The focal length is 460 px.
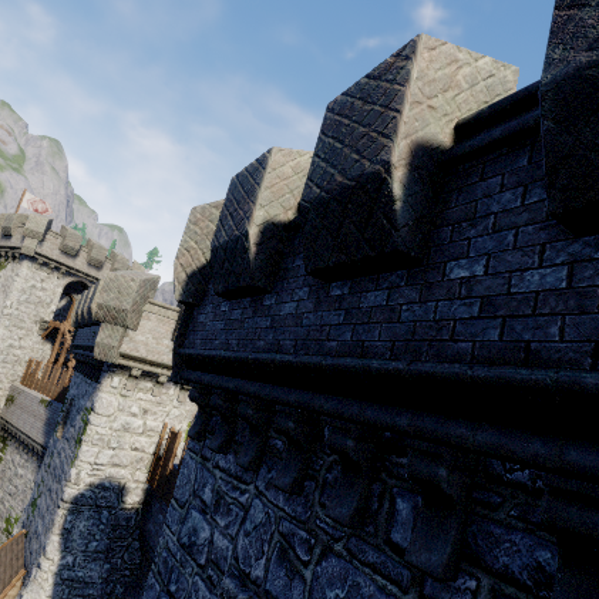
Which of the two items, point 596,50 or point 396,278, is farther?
point 396,278

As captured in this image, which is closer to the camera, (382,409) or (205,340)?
(382,409)

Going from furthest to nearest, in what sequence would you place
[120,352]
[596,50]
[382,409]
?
[120,352]
[382,409]
[596,50]

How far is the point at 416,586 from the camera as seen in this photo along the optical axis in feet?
10.2

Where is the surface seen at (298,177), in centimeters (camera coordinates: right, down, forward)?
(0, -158, 602)

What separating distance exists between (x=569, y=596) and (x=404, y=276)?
2295 millimetres

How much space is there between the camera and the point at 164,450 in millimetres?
16318

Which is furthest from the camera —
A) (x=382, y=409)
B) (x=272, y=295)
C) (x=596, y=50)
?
(x=272, y=295)

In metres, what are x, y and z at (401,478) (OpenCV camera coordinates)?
(0.83, 1.45, 3.57)

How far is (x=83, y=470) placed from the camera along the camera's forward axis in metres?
16.1

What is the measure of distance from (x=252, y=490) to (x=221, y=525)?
0.84 meters

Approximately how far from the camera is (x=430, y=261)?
3.44m

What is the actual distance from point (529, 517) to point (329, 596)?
205 cm

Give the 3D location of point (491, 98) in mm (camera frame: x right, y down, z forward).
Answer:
(1719, -1779, 4063)

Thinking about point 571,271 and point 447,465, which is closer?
point 571,271

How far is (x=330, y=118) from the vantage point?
15.1ft

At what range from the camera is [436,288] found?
3288mm

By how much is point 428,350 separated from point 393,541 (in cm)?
156

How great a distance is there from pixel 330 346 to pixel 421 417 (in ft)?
4.22

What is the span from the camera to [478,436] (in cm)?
264

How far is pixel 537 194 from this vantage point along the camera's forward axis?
2819 millimetres

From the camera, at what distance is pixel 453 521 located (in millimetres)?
2920

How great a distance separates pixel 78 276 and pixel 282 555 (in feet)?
136
